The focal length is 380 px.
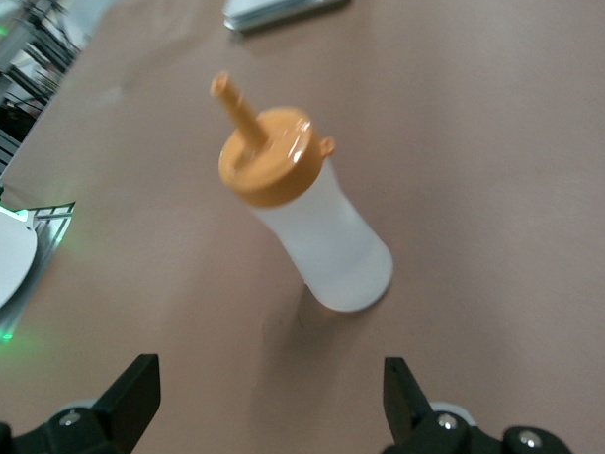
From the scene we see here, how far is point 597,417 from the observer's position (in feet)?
0.688

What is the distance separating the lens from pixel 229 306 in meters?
0.342

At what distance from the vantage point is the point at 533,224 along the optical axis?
0.905 feet

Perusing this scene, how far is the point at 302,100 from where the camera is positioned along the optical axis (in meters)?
0.452

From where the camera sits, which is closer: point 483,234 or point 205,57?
point 483,234

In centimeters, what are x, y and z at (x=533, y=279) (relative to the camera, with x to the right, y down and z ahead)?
(15.6, 3.5, 25.7)

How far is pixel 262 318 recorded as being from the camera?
0.323 m

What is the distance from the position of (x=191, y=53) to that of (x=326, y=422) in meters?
0.595

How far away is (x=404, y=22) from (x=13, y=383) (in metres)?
0.596

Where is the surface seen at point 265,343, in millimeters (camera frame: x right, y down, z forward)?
(-30, 95, 310)

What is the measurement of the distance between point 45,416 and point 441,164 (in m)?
0.436

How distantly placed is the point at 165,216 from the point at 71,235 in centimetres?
15.8

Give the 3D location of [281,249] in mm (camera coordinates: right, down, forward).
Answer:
(-20, 21, 353)

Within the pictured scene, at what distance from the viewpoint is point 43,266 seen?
0.489 metres

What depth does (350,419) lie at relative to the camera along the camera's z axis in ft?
0.844

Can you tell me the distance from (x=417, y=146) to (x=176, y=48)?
1.674ft

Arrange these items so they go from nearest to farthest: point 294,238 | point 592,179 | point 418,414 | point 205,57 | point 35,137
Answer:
point 418,414
point 294,238
point 592,179
point 205,57
point 35,137

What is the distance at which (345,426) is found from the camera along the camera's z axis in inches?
10.09

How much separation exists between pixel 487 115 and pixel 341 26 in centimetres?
25.7

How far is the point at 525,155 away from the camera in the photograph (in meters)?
0.305

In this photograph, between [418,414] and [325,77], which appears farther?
[325,77]

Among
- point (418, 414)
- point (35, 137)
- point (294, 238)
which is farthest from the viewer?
point (35, 137)

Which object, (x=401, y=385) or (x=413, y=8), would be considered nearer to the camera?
(x=401, y=385)
